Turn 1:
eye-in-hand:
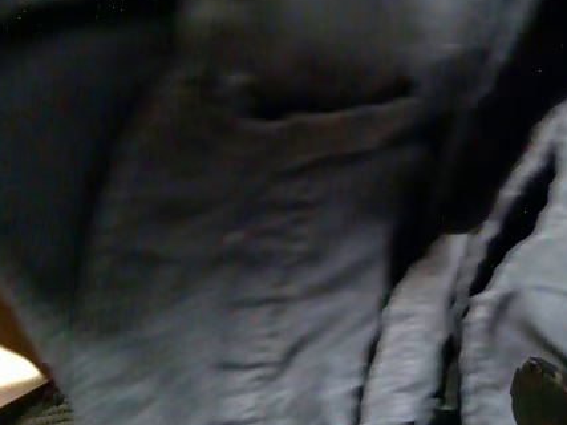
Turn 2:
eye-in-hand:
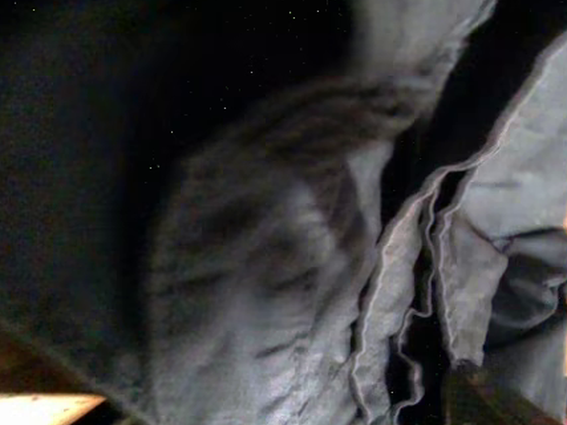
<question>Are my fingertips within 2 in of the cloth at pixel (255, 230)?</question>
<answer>yes</answer>
